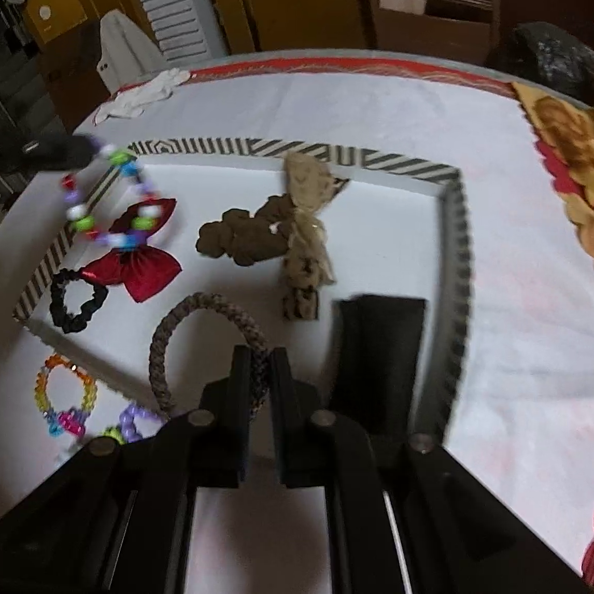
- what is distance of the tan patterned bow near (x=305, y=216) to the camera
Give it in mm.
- 207 millimetres
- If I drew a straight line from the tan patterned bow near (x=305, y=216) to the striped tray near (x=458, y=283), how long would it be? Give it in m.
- 0.110 metres
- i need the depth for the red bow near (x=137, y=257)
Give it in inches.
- 9.6 inches
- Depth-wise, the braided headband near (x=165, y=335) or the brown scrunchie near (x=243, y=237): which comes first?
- the braided headband
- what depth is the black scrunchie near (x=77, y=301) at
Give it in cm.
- 25.5 centimetres
